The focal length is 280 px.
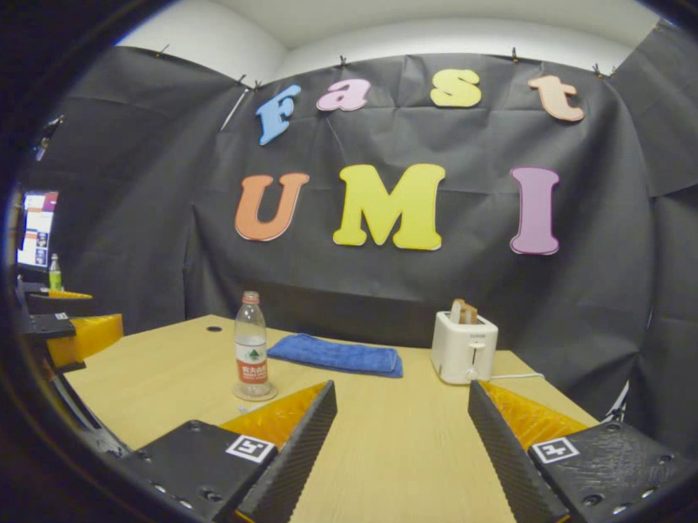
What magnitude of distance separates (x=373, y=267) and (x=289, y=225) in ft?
1.249

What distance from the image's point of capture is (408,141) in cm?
87.1

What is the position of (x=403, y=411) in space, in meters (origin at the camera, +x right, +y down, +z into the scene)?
(0.089, 0.333, 0.443)

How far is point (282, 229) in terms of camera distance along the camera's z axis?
1.010m

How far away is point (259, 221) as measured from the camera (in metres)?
1.051

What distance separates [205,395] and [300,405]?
0.495m

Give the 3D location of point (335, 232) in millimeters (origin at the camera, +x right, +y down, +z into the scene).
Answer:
(-47, -113, 937)

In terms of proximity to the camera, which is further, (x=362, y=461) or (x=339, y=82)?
(x=339, y=82)

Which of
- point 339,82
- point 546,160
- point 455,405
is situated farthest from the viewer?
point 339,82

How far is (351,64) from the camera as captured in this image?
1.047 meters

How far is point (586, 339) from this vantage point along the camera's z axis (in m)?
0.536

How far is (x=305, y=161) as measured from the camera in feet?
3.408

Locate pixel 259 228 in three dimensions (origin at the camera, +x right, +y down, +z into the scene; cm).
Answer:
(-36.5, -14.8, 104.3)

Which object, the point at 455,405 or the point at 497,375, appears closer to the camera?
the point at 455,405

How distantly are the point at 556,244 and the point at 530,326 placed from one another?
30.0cm

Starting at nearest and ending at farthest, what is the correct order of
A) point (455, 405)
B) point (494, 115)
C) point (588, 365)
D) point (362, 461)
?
point (362, 461) < point (455, 405) < point (588, 365) < point (494, 115)

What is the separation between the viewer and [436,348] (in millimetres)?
660

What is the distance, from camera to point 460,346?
53.2 cm

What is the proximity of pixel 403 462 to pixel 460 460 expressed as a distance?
0.285 feet

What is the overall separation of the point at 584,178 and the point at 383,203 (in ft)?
2.223

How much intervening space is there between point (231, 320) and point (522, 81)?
1.619 metres

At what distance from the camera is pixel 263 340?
479 millimetres

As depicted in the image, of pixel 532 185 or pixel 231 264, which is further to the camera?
pixel 231 264
